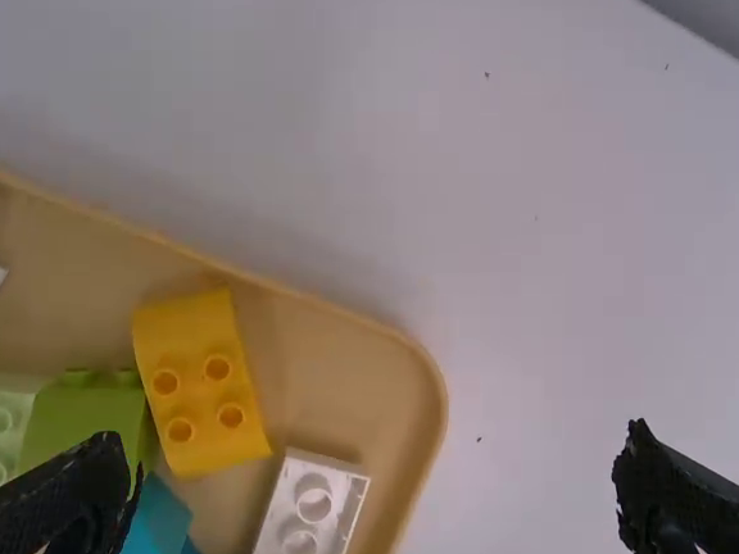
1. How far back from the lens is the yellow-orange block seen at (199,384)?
roughly 15.9 cm
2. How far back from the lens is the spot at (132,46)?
roughly 16.8 cm
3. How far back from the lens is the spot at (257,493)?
roughly 18.5 cm
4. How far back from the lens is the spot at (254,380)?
roughly 18.1 cm
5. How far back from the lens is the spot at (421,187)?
roughly 18.8 cm
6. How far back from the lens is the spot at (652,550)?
roughly 8.3 cm
